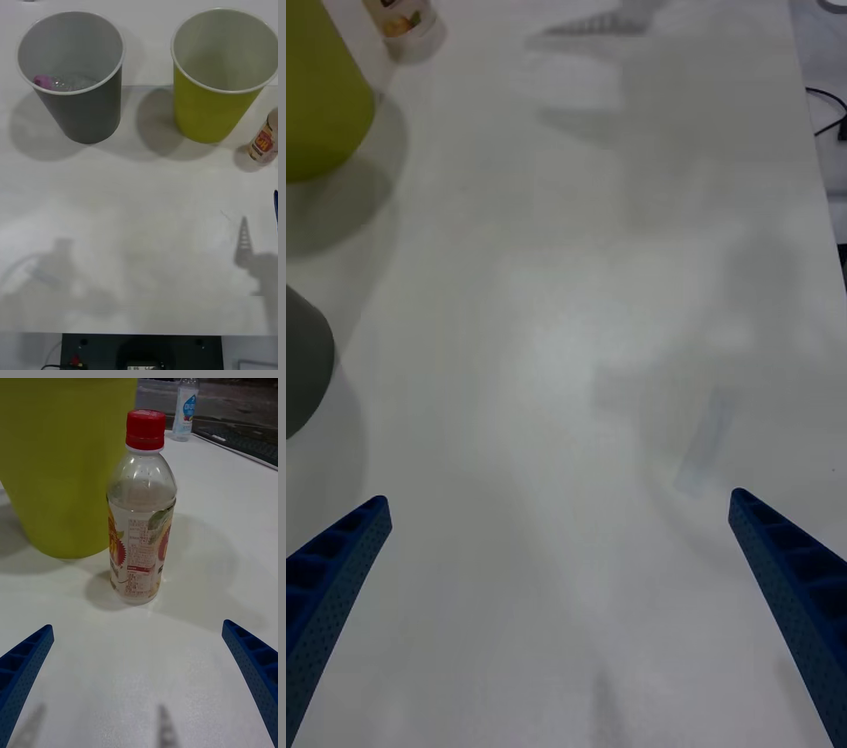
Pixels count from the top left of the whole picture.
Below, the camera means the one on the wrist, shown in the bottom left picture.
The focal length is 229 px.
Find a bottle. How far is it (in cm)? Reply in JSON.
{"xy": [141, 511], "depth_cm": 20.2}
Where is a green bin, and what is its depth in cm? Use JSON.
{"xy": [64, 465], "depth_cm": 24.5}
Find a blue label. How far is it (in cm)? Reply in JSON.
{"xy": [186, 409], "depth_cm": 70.4}
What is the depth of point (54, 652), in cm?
24.6
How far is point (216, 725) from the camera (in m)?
0.204
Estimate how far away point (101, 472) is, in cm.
26.9
